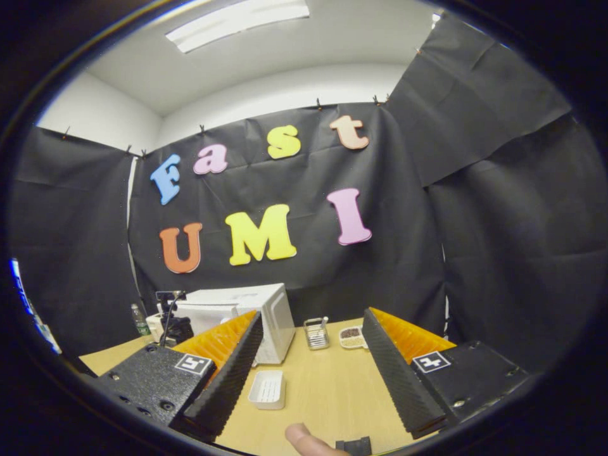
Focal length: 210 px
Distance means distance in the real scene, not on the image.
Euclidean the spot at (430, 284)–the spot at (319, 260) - 0.57 meters
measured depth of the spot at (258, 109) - 1.34 meters
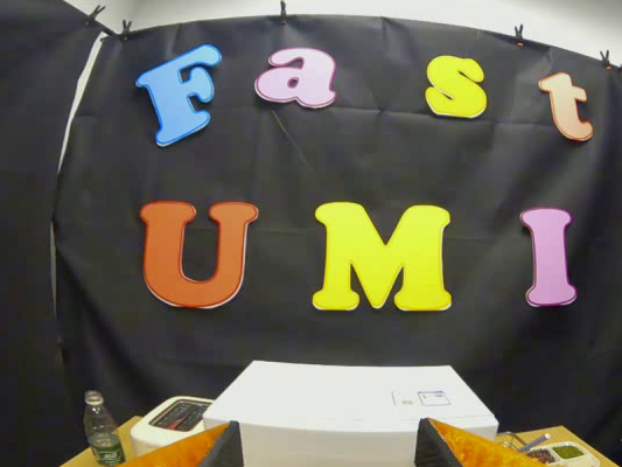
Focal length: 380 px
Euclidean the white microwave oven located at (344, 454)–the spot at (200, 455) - 0.37 meters
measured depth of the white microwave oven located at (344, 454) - 0.39 meters
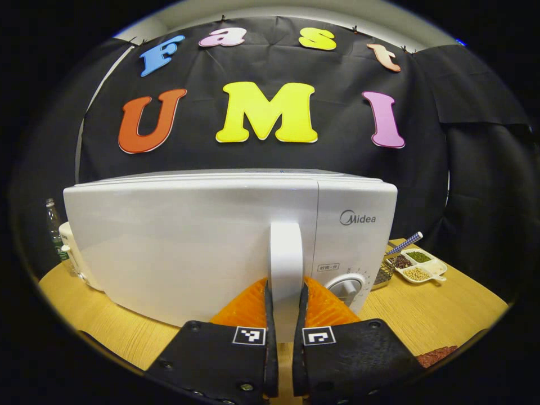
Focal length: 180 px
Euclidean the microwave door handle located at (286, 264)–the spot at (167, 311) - 0.16 meters
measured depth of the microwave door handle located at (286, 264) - 0.10 meters
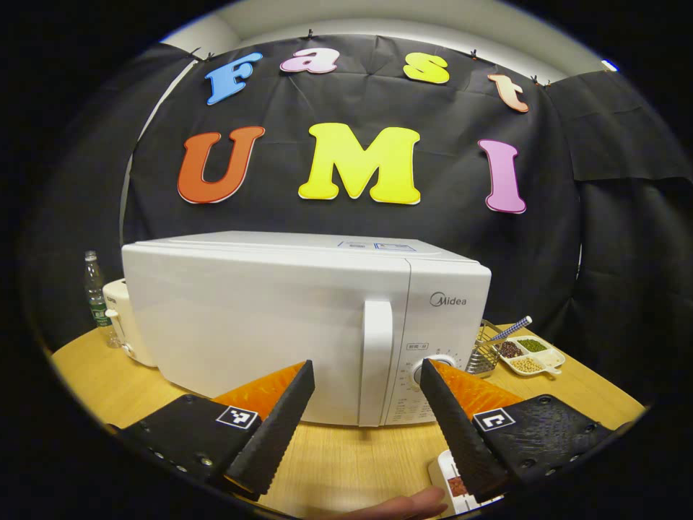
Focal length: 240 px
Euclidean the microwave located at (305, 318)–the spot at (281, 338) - 0.03 meters
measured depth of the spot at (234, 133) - 0.56 meters
